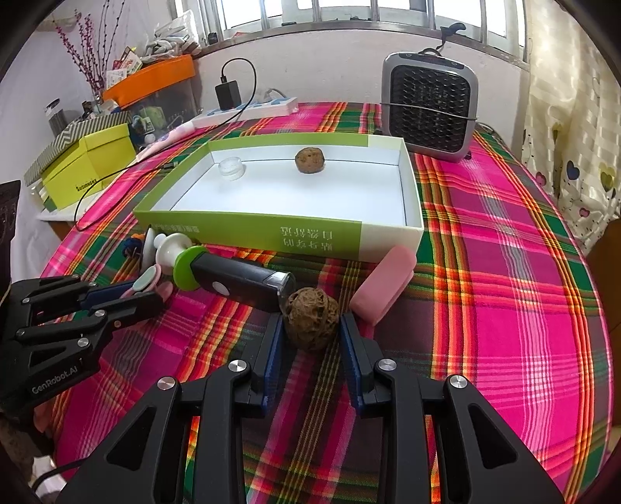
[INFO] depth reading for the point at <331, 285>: 0.149 m
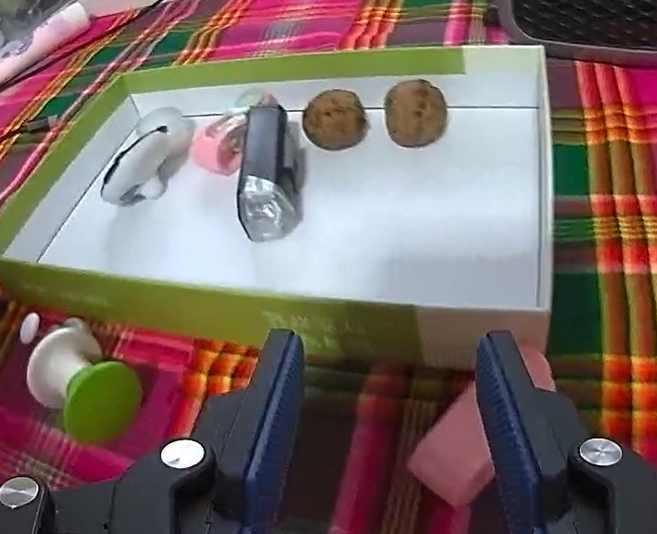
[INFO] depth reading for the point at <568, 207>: 0.210 m
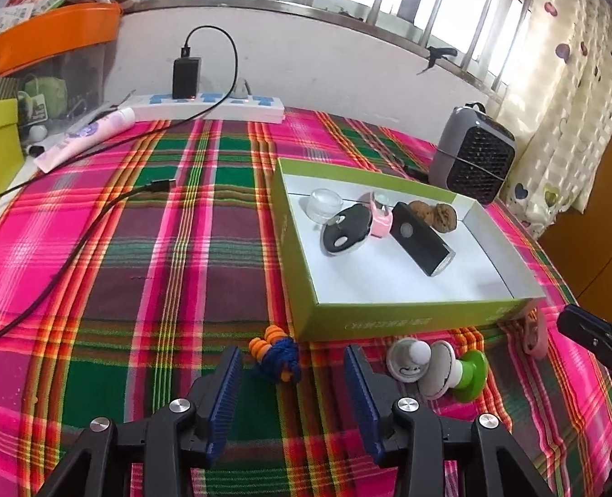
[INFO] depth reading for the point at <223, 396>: 0.079 m
